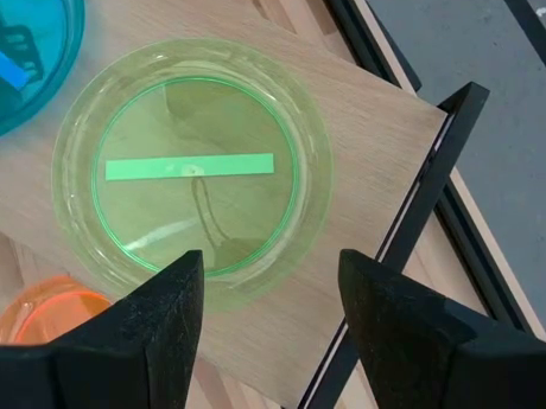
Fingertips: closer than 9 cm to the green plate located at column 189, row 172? No
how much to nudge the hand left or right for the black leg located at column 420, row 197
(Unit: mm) Just about 89 mm to the right.
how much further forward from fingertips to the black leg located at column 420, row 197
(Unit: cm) I'd say 10.1 cm.
